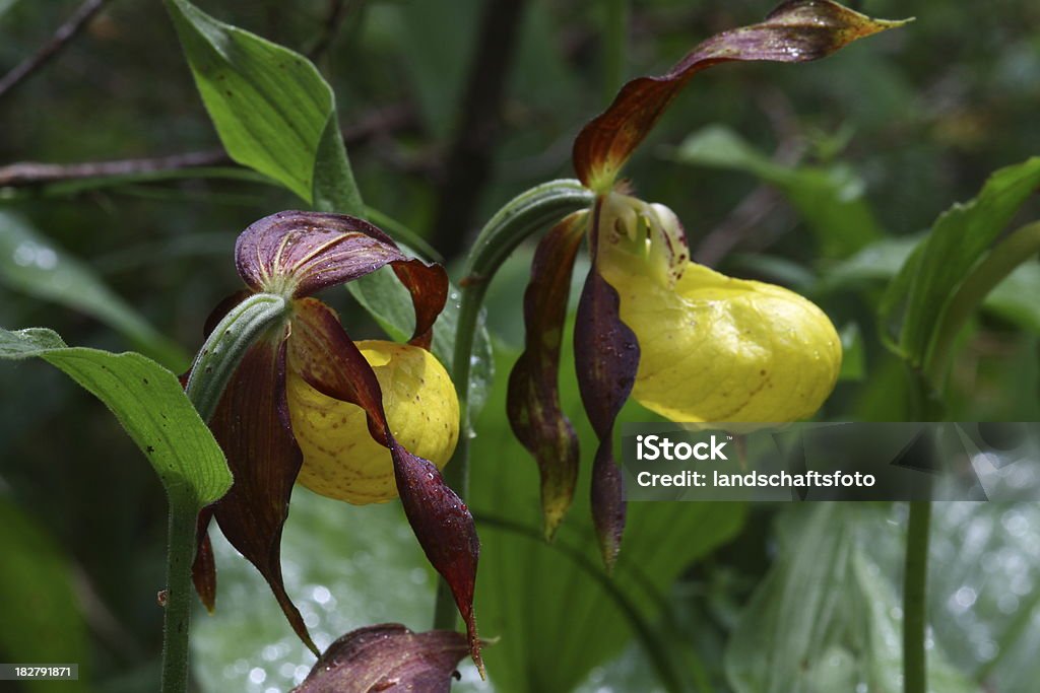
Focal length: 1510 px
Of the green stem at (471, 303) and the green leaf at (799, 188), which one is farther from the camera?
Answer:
The green leaf.
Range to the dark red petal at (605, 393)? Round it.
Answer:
Roughly 20 centimeters.
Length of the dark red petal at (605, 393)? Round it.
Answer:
Roughly 5 centimeters.
